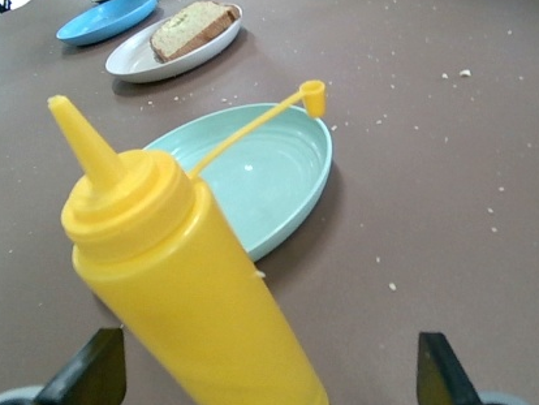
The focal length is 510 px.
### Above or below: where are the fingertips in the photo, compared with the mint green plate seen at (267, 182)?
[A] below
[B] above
[A] below

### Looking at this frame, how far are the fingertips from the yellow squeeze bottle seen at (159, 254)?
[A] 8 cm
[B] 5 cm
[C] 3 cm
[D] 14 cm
[B] 5 cm

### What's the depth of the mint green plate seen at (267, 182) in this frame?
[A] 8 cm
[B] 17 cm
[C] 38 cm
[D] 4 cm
[C] 38 cm

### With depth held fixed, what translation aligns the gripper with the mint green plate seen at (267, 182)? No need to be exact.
left: 2 cm / up: 2 cm

